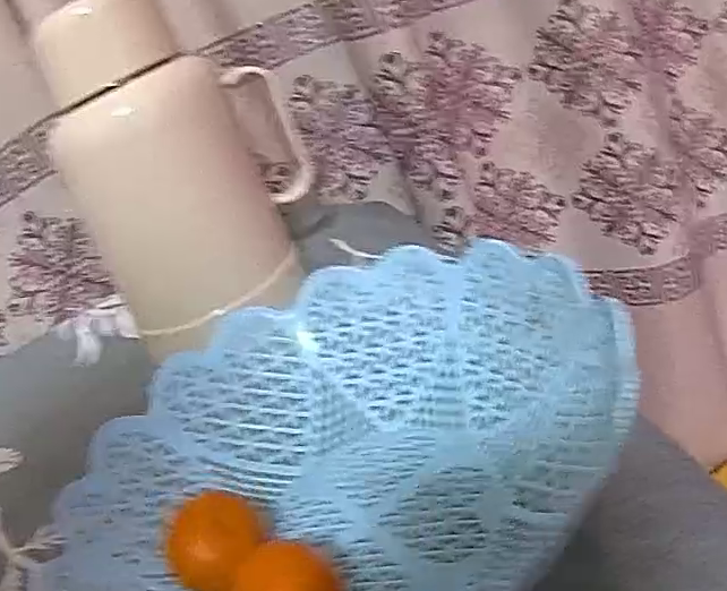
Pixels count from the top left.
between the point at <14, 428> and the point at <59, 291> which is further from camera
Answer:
The point at <59, 291>
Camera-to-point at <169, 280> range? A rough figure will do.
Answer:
About 17 inches
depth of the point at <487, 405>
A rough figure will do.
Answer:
About 11 inches
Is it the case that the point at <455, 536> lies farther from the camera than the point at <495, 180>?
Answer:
Nope
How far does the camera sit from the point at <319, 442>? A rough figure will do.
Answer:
About 12 inches
